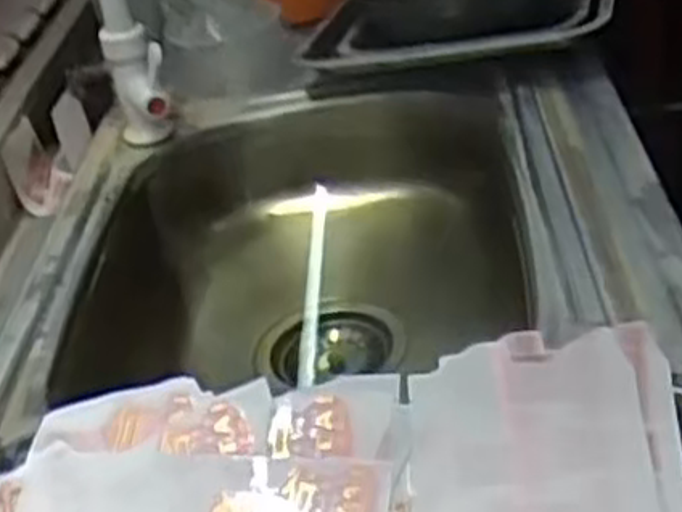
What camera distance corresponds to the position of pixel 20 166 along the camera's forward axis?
2.907 ft

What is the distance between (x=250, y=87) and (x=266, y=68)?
0.076ft

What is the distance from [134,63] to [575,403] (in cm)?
48.1

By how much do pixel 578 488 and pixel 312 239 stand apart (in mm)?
370

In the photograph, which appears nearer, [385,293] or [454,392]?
[454,392]

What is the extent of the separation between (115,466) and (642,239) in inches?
12.72

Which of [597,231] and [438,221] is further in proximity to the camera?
[438,221]

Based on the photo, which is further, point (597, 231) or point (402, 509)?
point (597, 231)

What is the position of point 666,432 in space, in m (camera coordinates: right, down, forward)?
(0.147, 0.080, 0.486)

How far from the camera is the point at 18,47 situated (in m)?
1.04

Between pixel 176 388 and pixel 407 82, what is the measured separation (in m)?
0.42

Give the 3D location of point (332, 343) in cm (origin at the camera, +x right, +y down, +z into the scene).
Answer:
(-0.5, 6.0, 74.4)

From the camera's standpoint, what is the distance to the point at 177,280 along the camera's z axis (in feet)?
3.19

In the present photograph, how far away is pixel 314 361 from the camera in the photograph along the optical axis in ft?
2.44

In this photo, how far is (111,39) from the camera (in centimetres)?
84.5

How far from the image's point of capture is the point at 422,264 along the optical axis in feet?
2.79

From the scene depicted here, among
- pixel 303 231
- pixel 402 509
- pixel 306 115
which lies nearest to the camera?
pixel 402 509

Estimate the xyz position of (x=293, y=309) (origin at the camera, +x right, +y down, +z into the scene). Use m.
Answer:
(-0.032, 0.038, 0.766)

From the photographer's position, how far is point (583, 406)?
19.89 inches

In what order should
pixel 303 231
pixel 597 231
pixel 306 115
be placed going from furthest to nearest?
pixel 306 115, pixel 303 231, pixel 597 231

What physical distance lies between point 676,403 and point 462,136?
0.42m

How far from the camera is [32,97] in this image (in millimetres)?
922

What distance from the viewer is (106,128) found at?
904 millimetres
